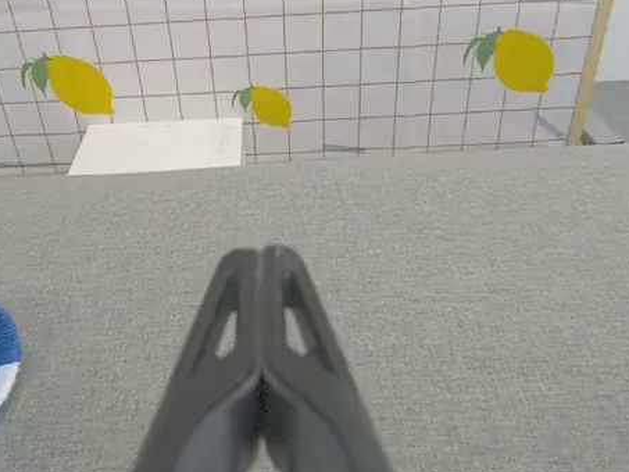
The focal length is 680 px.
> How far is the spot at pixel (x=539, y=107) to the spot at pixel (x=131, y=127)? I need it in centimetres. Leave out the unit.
55.6
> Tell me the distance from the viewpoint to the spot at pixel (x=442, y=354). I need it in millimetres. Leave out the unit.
288
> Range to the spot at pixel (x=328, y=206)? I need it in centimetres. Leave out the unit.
38.2
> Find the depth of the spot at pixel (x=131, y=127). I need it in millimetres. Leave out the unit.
920
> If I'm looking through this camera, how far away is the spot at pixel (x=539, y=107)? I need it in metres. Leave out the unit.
0.953
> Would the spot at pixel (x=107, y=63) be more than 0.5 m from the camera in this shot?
yes
